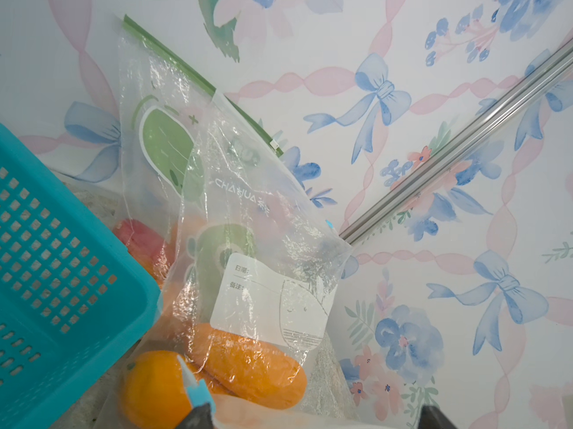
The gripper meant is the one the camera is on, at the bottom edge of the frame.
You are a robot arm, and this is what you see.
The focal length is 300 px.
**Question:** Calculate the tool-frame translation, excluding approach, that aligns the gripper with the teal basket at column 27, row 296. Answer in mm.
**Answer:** 266 millimetres to the left, 71 millimetres down

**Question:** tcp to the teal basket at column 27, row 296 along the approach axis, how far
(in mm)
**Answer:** Approximately 163 millimetres

